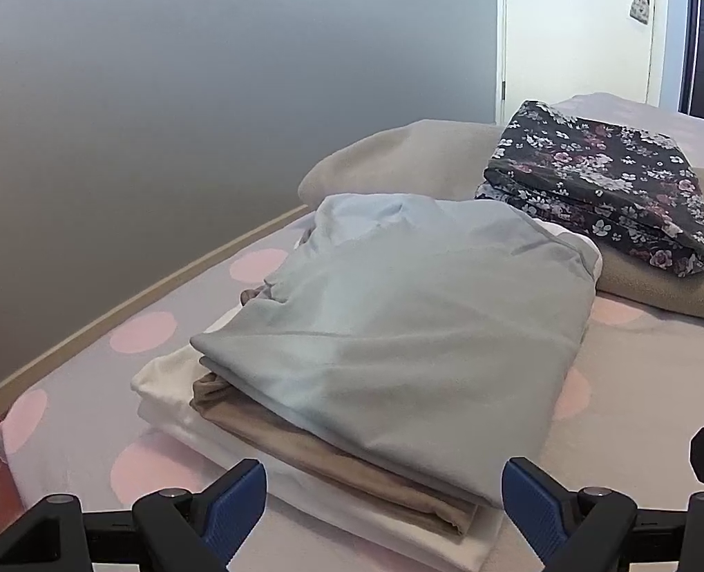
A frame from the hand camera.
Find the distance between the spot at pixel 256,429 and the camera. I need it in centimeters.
29.9 cm
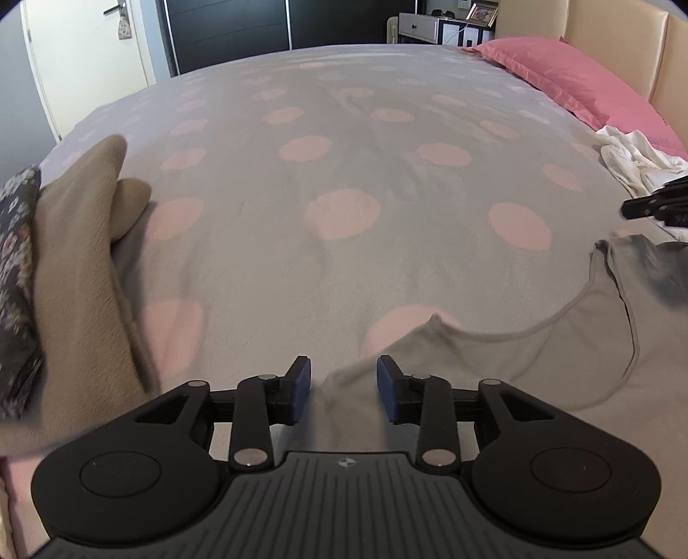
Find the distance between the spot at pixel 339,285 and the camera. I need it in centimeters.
24.1 cm
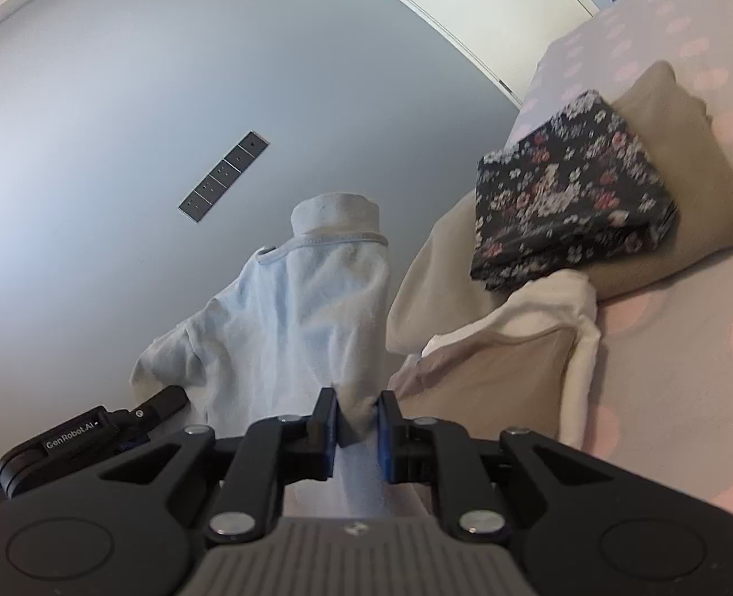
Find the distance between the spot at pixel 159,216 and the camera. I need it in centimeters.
135.6 cm
